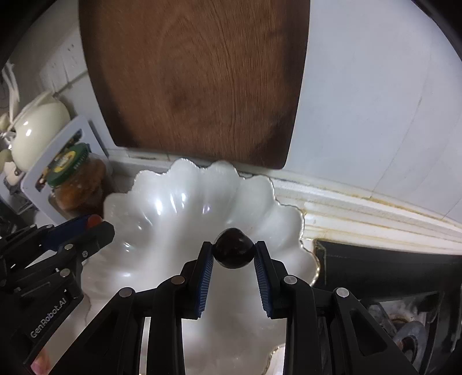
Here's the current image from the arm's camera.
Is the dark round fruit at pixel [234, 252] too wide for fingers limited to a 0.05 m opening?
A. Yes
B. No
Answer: B. No
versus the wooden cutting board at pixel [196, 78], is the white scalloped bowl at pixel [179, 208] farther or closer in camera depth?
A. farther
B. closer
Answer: A. farther
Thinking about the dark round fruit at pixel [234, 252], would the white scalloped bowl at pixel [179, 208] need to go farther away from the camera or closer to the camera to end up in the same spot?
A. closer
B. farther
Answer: A. closer
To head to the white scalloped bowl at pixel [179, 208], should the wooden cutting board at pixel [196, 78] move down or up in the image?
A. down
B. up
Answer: A. down
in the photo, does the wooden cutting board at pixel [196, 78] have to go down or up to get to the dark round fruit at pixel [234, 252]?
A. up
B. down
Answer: B. down
